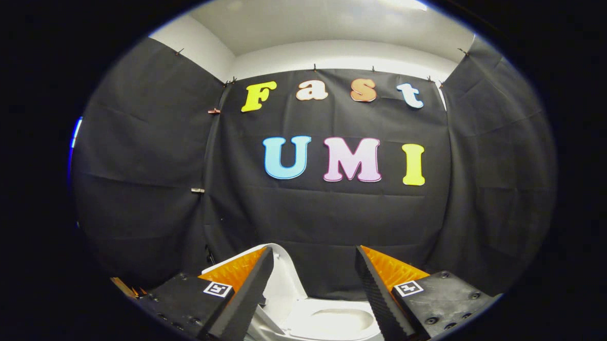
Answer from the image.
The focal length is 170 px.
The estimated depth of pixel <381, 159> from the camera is 87.4 centimetres.
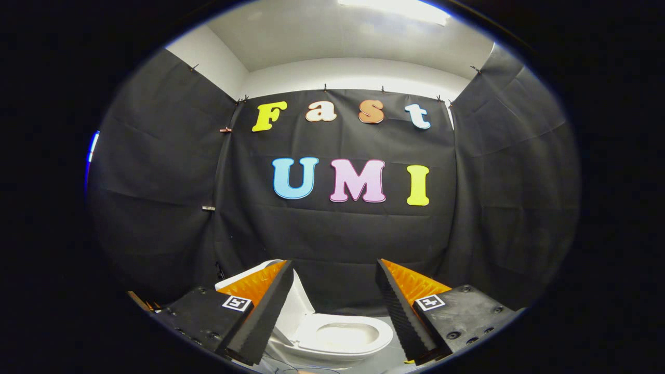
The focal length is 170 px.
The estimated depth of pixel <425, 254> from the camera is 88.8 centimetres.
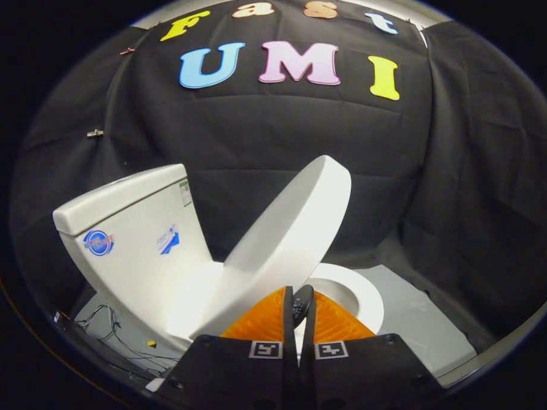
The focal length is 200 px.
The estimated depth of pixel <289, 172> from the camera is 75.4 centimetres.
